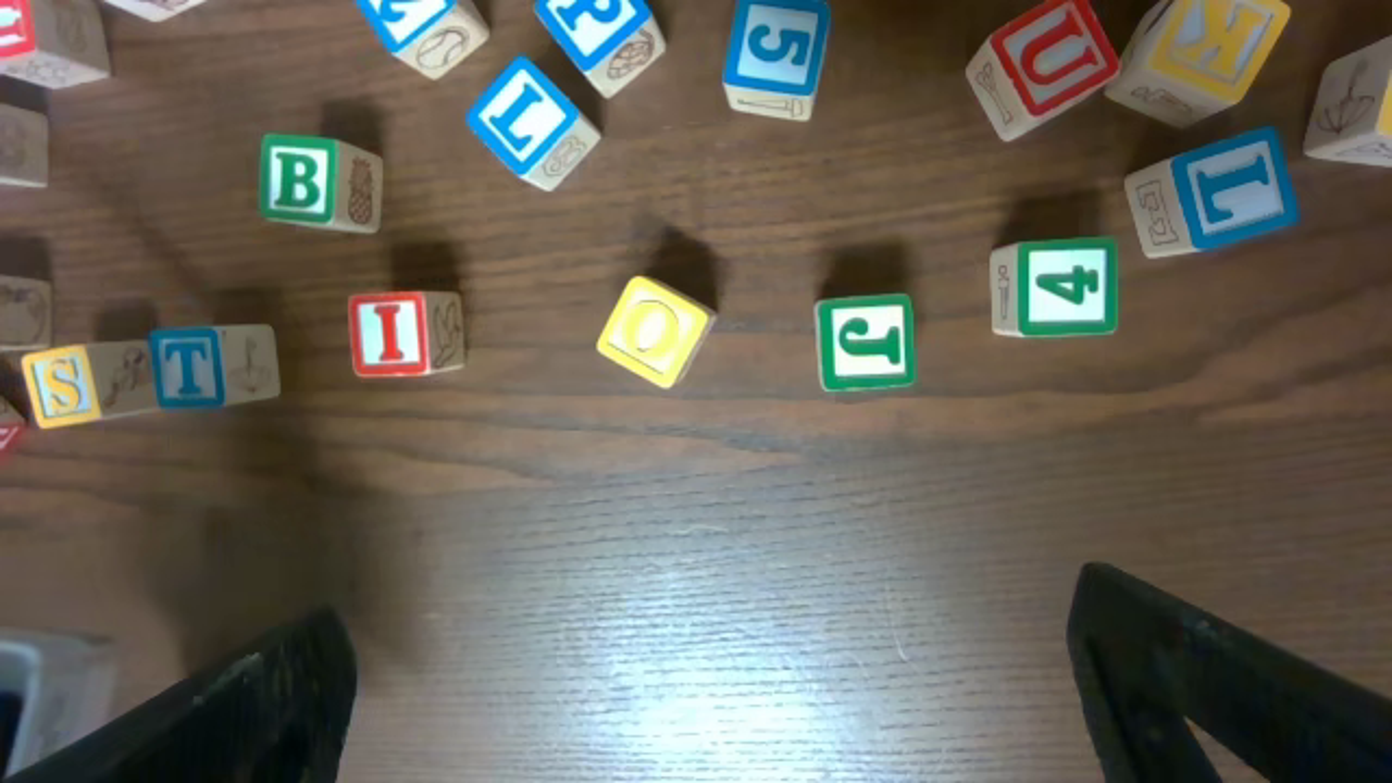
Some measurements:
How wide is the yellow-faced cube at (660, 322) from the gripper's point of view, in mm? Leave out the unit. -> 31
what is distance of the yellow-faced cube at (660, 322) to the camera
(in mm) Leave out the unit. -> 237
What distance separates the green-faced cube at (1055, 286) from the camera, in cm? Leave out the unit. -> 22
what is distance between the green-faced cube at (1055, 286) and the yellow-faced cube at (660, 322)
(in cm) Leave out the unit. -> 13
